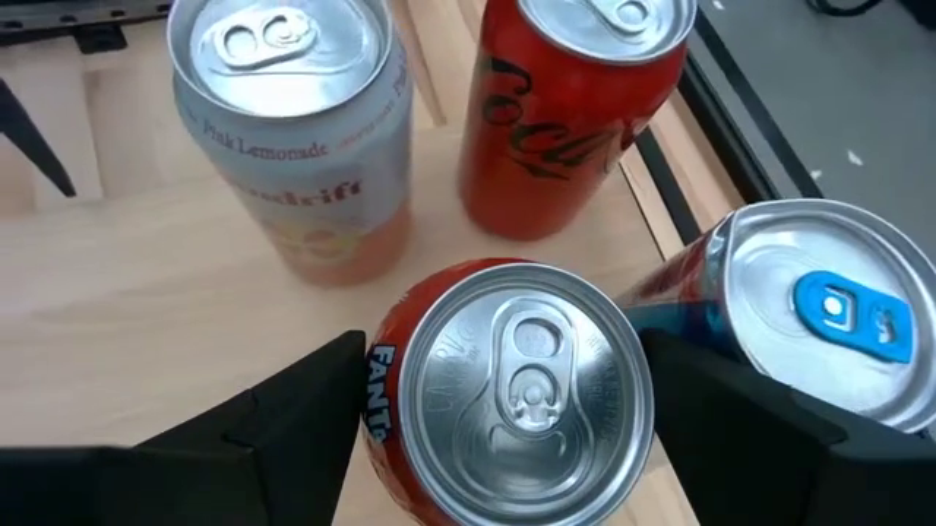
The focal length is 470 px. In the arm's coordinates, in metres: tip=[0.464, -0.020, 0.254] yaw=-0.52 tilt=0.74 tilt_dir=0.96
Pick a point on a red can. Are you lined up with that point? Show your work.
Red can: pixel (563, 103)
Going straight down, the gripper lands at: (511, 346)
Error right in the picture ≈ 0.018 m
Error up in the picture ≈ 0.071 m
Picture right, in the arm's axes = (cos(yaw), sin(yaw)) = (cos(-0.52), sin(-0.52)) = (0.868, -0.497)
Picture up, in the arm's axes = (-sin(yaw), cos(yaw)) = (0.497, 0.868)
Move = error right × picture right + error up × picture up = 0.018 × (0.868, -0.497) + 0.071 × (0.497, 0.868) = (0.051, 0.053) m
New position = tip + move = (0.464, -0.020) + (0.051, 0.053) = (0.515, 0.033) m
Distance to move = √(0.051² + 0.053²) = 0.074 m
Lined up (within 0.02 m)? 0.074 ≥ 0.02, so no
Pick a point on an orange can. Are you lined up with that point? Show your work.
Orange can: pixel (508, 395)
Going straight down, the gripper lands at: (511, 346)
Error right in the picture ≈ -0.003 m
Error up in the picture ≈ -0.012 m
Picture right, in the arm's axes = (cos(yaw), sin(yaw)) = (cos(-0.52), sin(-0.52)) = (0.868, -0.497)
Picture up, in the arm's axes = (-sin(yaw), cos(yaw)) = (0.497, 0.868)
Move = error right × picture right + error up × picture up = -0.003 × (0.868, -0.497) + (-0.012) × (0.497, 0.868) = (-0.009, -0.009) m
New position = tip + move = (0.464, -0.020) + (-0.009, -0.009) = (0.455, -0.029) m
Distance to move = √((-0.009)² + (-0.009)²) = 0.013 m
Lined up (within 0.02 m)? 0.013 < 0.02, so yes
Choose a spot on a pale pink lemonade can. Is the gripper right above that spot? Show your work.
Pale pink lemonade can: pixel (285, 123)
Going straight down, the gripper lands at: (511, 346)
Error right in the picture ≈ -0.055 m
Error up in the picture ≈ 0.050 m
Picture right, in the arm's axes = (cos(yaw), sin(yaw)) = (cos(-0.52), sin(-0.52)) = (0.868, -0.497)
Picture up, in the arm's axes = (-sin(yaw), cos(yaw)) = (0.497, 0.868)
Move = error right × picture right + error up × picture up = -0.055 × (0.868, -0.497) + 0.050 × (0.497, 0.868) = (-0.023, 0.071) m
New position = tip + move = (0.464, -0.020) + (-0.023, 0.071) = (0.441, 0.051) m
Distance to move = √((-0.023)² + 0.071²) = 0.075 m
Lined up (within 0.02 m)? 0.075 ≥ 0.02, so no
